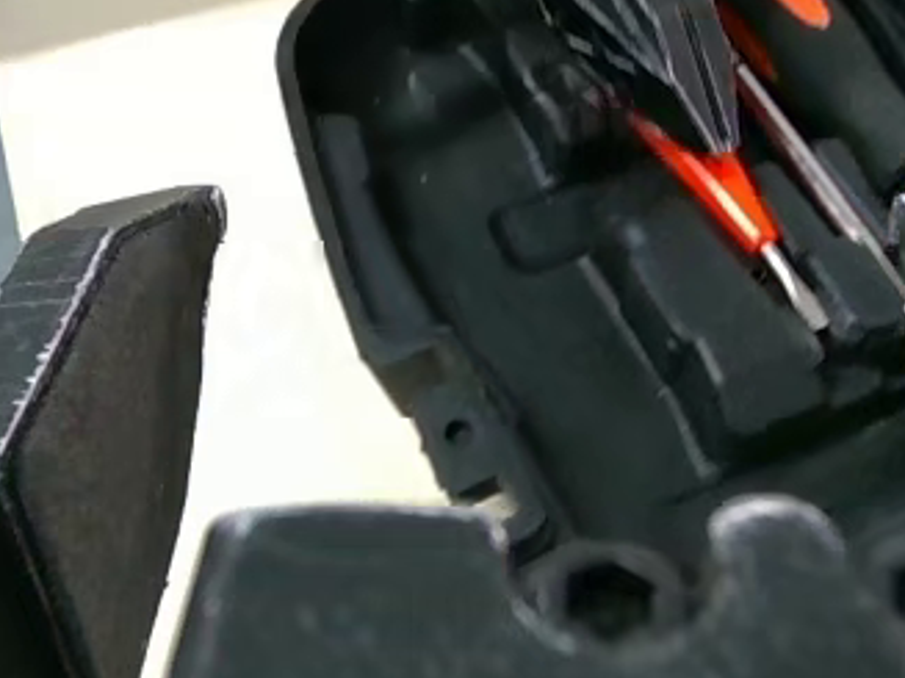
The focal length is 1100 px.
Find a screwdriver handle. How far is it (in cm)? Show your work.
Position in the image: (798, 37)
Opposite edges: (774, 90), (857, 21)
Span in the image = √((857 − 774)² + (90 − 21)²) = 108 px
Actual span ≈ 2.4 cm
Depth = focal length × actual span ÷ span in the image = 1100 × 2.4 ÷ 108 = 24.4 cm
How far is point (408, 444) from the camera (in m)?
0.211
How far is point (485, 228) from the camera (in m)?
0.236
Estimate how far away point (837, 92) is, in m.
0.234
